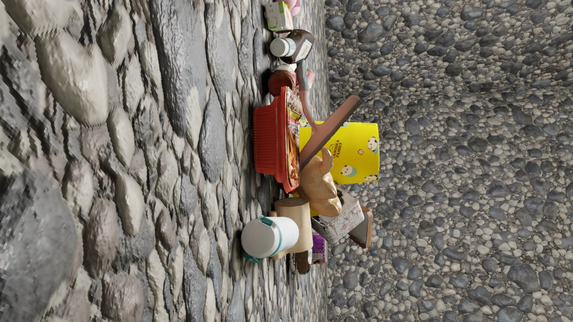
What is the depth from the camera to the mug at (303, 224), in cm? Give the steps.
Edges: (292, 197), (292, 253)
Real span across the view ~ 12.2 cm
Span in pixels = 253 - 197 = 56 px
Focal length ~ 410 px
Depth = focal length * real span / span in pixels = 410 * 12.2 / 56 = 89.3 cm
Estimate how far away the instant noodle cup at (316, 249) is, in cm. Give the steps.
Edges: (314, 231), (314, 264)
Real span across the view ~ 9.7 cm
Span in pixels = 264 - 231 = 33 px
Depth = focal length * real span / span in pixels = 410 * 9.7 / 33 = 120.5 cm
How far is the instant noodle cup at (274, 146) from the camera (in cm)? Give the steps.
Edges: (289, 87), (285, 191)
Real span across the view ~ 19.5 cm
Span in pixels = sqrt((289 - 285)**2 + (191 - 87)**2) = 104 px
Depth = focal length * real span / span in pixels = 410 * 19.5 / 104 = 76.9 cm
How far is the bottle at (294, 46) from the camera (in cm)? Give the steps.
Edges: (269, 45), (313, 45)
Real span across the view ~ 9.9 cm
Span in pixels = 313 - 269 = 44 px
Depth = focal length * real span / span in pixels = 410 * 9.9 / 44 = 92.2 cm
